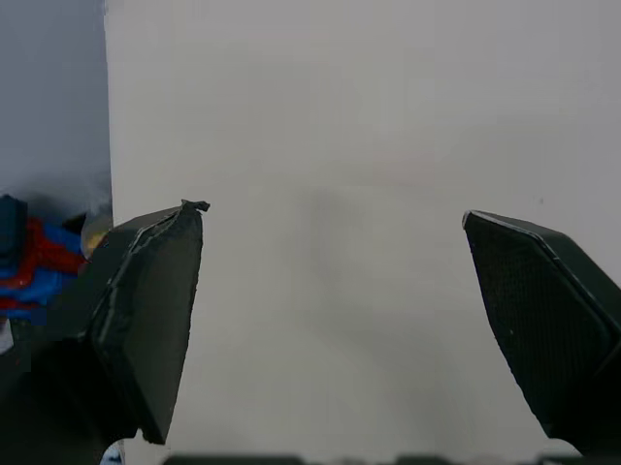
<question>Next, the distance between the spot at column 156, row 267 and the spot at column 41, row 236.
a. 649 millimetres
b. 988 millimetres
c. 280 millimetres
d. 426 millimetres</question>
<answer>b.</answer>
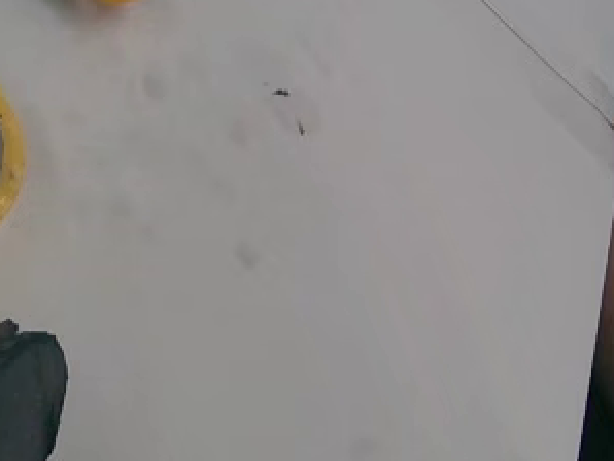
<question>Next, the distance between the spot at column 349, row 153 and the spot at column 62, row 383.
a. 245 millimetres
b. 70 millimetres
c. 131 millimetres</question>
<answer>c.</answer>
